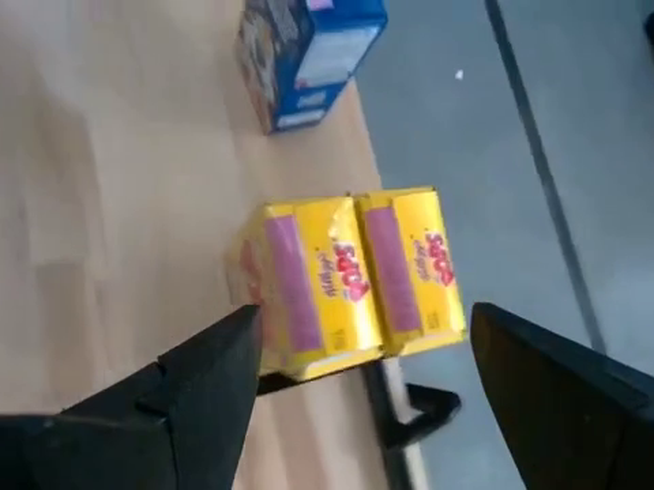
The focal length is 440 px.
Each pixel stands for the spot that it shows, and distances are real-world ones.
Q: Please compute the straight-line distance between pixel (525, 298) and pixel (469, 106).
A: 0.770 meters
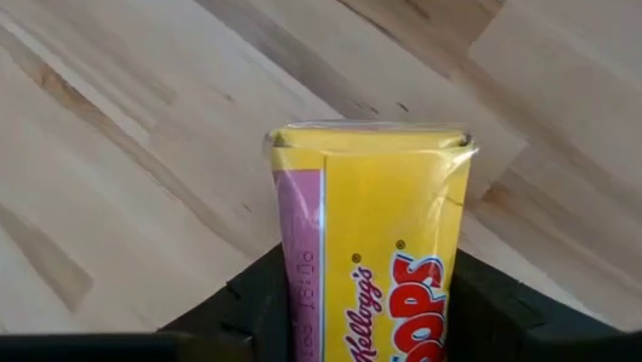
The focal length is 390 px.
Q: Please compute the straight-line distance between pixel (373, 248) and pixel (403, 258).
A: 0.006 meters
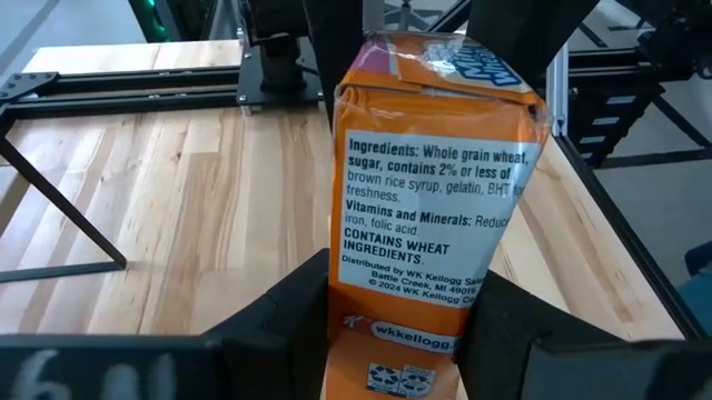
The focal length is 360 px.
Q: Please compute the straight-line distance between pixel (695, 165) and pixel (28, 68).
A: 2.403 meters
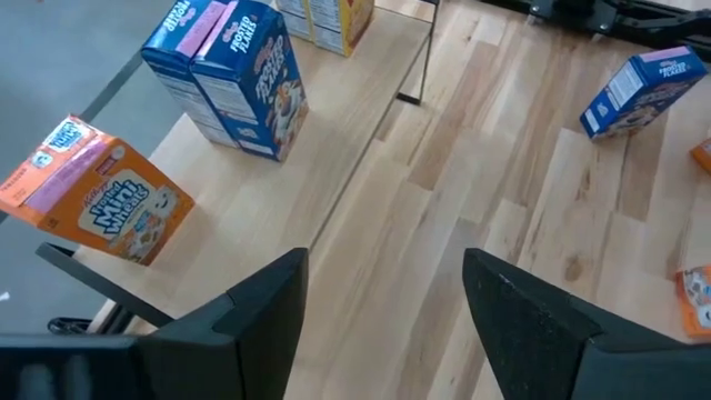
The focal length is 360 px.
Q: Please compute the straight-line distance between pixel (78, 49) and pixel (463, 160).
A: 2.182 meters
